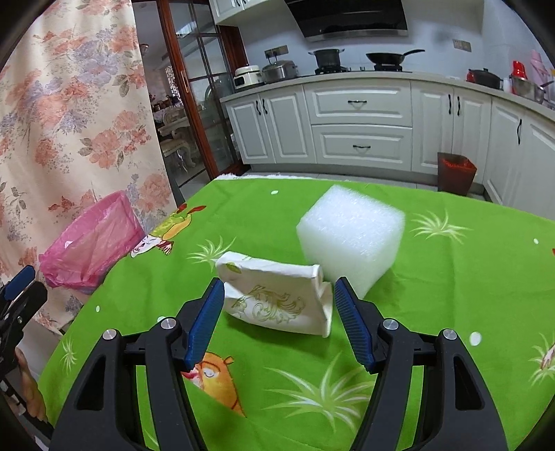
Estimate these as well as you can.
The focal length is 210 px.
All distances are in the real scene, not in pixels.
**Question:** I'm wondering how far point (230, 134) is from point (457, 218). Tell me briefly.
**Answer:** That's roughly 2151 mm.

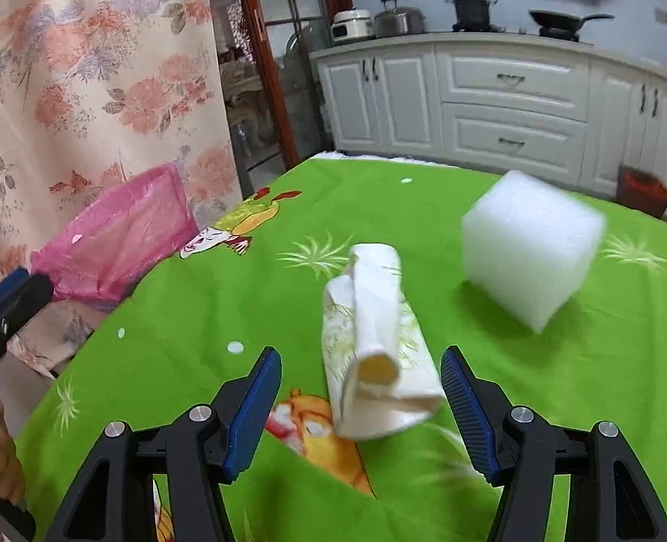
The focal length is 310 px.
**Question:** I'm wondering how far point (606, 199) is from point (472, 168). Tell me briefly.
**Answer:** That's roughly 739 mm.

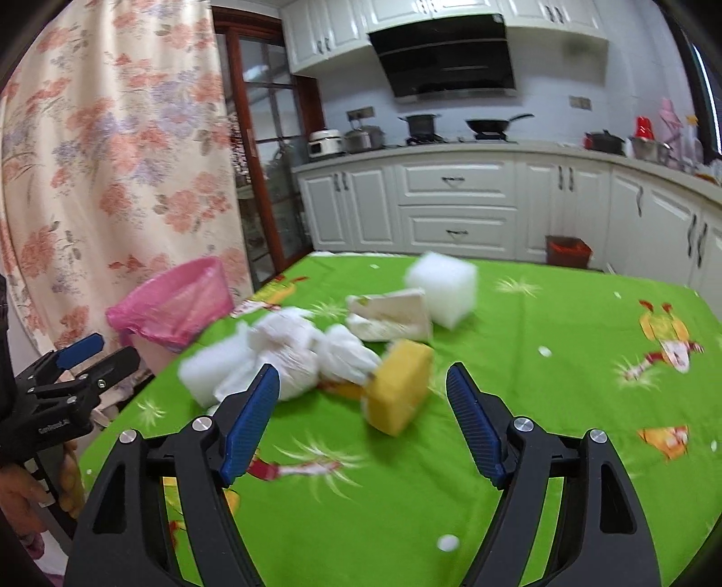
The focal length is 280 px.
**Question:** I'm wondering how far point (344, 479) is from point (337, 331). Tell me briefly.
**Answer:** That's roughly 129 mm.

